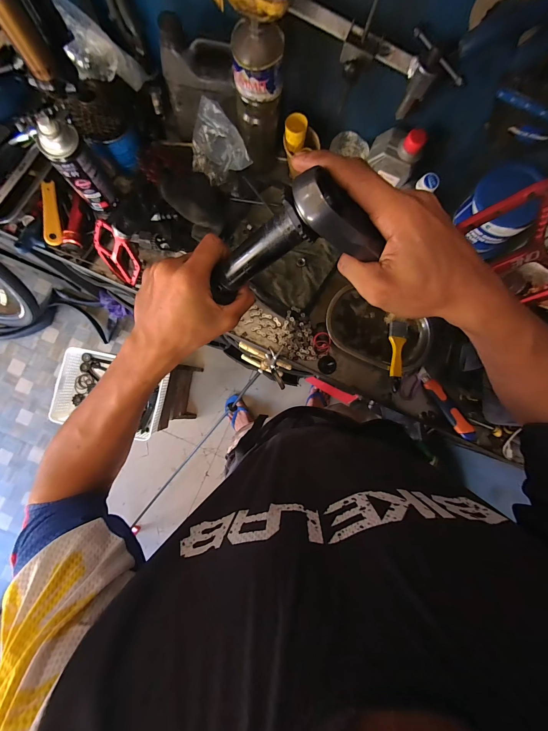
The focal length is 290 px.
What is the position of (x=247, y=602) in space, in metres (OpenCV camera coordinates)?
(-0.017, 0.153, 0.190)

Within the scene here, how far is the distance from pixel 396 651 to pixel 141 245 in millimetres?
675

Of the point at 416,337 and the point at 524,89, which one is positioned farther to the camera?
the point at 416,337

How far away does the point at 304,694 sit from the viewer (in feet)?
0.477

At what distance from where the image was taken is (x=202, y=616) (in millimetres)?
192

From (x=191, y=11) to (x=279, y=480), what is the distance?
0.706m

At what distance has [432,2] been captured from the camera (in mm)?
348

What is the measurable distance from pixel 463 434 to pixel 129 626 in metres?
0.642

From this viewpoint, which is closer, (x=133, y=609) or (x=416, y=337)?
(x=133, y=609)

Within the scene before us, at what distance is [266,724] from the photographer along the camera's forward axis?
14.2cm

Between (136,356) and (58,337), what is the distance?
1462mm

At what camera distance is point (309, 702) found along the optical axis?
5.62 inches

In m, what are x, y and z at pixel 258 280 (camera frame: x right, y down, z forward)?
(-0.032, -0.173, 0.601)

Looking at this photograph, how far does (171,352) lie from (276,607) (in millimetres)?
220

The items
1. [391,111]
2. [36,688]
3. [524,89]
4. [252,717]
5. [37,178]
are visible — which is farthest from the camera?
[37,178]

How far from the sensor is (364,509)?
247 millimetres

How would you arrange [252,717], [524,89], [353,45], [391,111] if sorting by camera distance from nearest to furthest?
[252,717], [524,89], [353,45], [391,111]

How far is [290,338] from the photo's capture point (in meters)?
0.604

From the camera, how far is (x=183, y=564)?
24.2 centimetres

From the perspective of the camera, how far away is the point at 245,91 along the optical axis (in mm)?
446

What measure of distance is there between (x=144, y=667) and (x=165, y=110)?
0.852 metres

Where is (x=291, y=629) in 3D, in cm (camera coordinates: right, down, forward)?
(1.0, 15.4, 17.2)

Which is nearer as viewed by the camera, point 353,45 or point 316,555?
point 316,555
